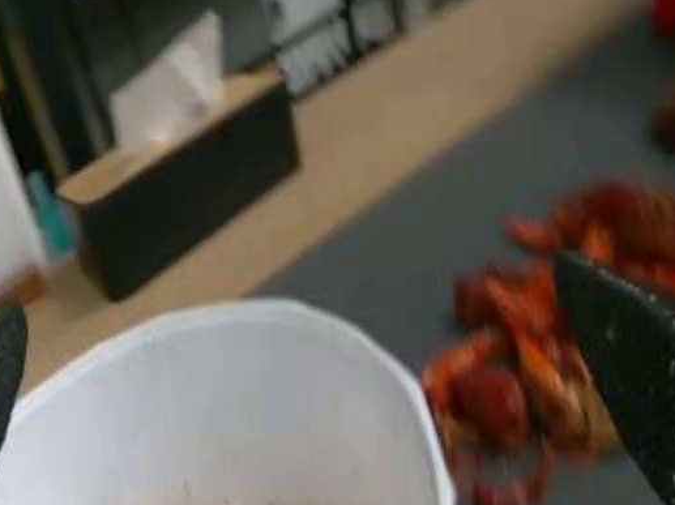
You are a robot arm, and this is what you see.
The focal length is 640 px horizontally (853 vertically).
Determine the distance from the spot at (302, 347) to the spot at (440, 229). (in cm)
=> It comes to 24.7 centimetres.
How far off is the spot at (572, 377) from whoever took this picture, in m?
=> Approximately 0.357 metres.
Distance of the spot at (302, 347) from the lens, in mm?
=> The spot at (302, 347) sits about 314 millimetres away.
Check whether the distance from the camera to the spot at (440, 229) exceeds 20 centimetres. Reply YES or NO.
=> YES
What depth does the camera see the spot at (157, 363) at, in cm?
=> 33.1 centimetres, roughly.
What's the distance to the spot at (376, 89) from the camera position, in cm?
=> Estimated at 79.0 centimetres.
